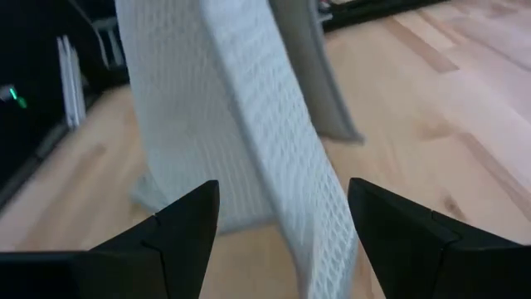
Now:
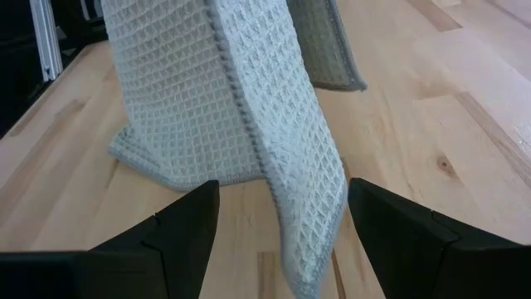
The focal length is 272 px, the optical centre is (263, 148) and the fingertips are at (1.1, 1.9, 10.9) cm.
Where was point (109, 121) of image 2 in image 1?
[129, 165]
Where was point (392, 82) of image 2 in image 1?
[396, 124]
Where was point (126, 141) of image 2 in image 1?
[145, 187]
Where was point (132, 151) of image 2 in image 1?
[150, 196]
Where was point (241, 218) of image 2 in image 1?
[256, 265]
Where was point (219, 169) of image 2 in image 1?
[234, 216]
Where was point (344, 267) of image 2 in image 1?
out of view
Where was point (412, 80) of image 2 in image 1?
[415, 121]
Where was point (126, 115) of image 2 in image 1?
[145, 159]
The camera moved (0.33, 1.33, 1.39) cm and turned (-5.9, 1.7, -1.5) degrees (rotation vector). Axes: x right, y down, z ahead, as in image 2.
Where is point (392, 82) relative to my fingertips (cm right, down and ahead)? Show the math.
Same point in image 1: (396, 124)
Lens distortion: small
Corrected for the turn = (396, 124) rotated by (5.9, -1.7, 1.5) degrees = (389, 99)
Parallax in y = 99 - 82 = 17 px
Pixels from centre = 99 - 148 = -49 px
Depth = (focal length * move down - pixels from centre * move ahead) / parallax = (272 * 1.33 - (-49) * 1.39) / 17 = (361.76 - (-68.11)) / 17 = 429.87 / 17 = 25.3 cm
Right of the camera = (x - centre x) * depth / focal length = (392 - 263) * 25.3 / 272 = 12.0 cm
Down from the camera = (y - centre y) * depth / focal length = (82 - 148) * 25.3 / 272 = -6.1 cm
Offset = (right, down, depth) - fingertips = (12.0, -6.1, 25.3) - (1.1, 1.9, 10.9) = (10.9, -8.0, 14.4) cm
If I closed now, would that point be between the fingertips? no
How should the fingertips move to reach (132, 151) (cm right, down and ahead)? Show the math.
Same point in image 1: (150, 196)
Lens distortion: small
Corrected for the turn = (150, 196) rotated by (5.9, -1.7, 1.5) degrees = (141, 165)
Parallax in y = 165 - 151 = 14 px
Pixels from centre = 165 - 148 = 17 px
Depth = (focal length * move down - pixels from centre * move ahead) / parallax = (272 * 1.33 - 17 * 1.39) / 14 = (361.76 - 23.63) / 14 = 338.13 / 14 = 24.2 cm
Right of the camera = (x - centre x) * depth / focal length = (132 - 263) * 24.2 / 272 = -11.7 cm
Down from the camera = (y - centre y) * depth / focal length = (151 - 148) * 24.2 / 272 = 0.3 cm
Offset = (right, down, depth) - fingertips = (-11.7, 0.3, 24.2) - (1.1, 1.9, 10.9) = (-12.8, -1.6, 13.3) cm
If I closed now, would that point be between the fingertips? no
